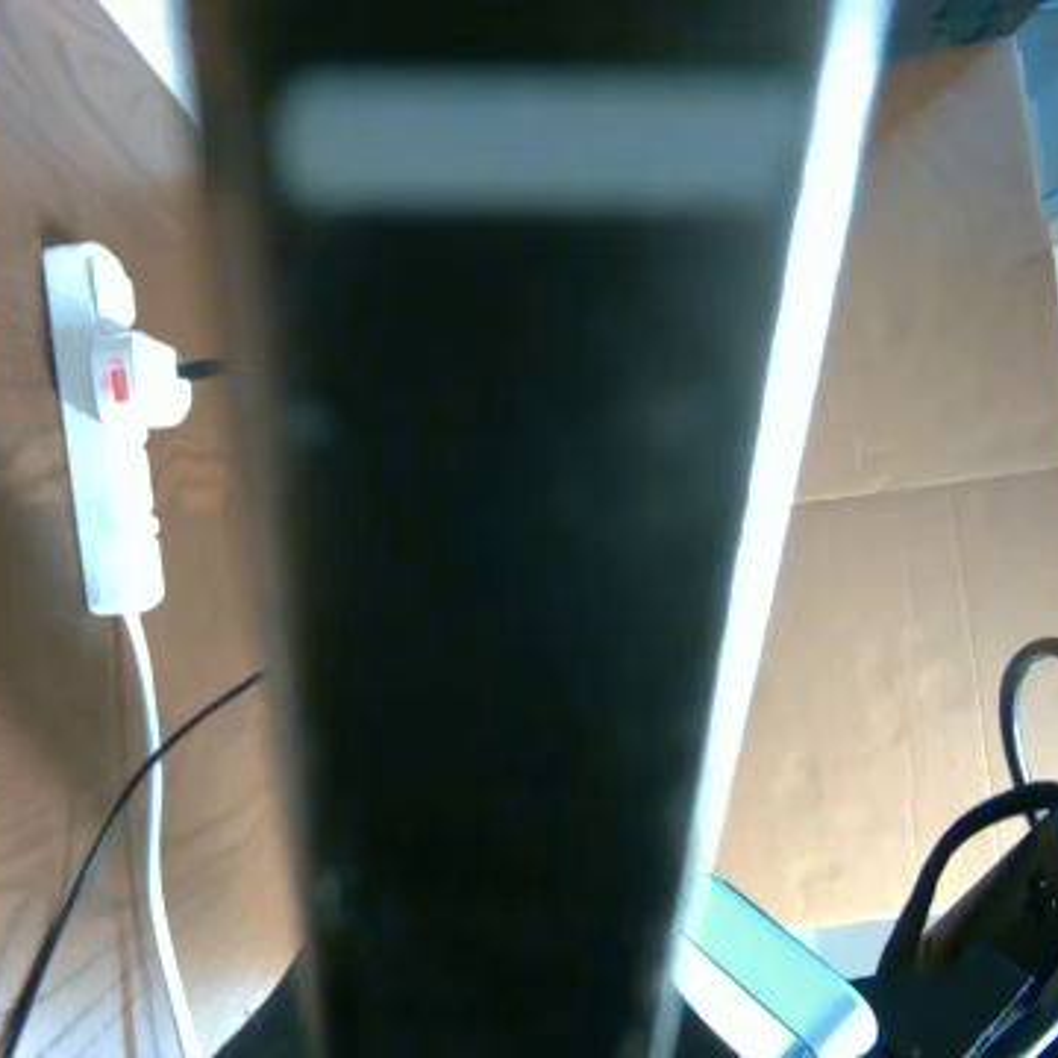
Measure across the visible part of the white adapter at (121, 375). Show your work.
Physical span: about 20.7 cm
Edge pixels: (105, 249), (152, 607)
Apparent span = sqrt((152 - 105)^2 + (607 - 249)^2) = 361 px
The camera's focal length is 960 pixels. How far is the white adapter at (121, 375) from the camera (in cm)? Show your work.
Depth = focal length * physical span / apparent span = 960 * 20.7 / 361 = 55.0 cm
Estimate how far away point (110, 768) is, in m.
0.53
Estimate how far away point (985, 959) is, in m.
0.22
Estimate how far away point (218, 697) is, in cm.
72.9
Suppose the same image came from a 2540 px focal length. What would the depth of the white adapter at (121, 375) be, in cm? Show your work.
Depth = focal length * physical span / apparent span = 2540 * 20.7 / 361 = 145.6 cm
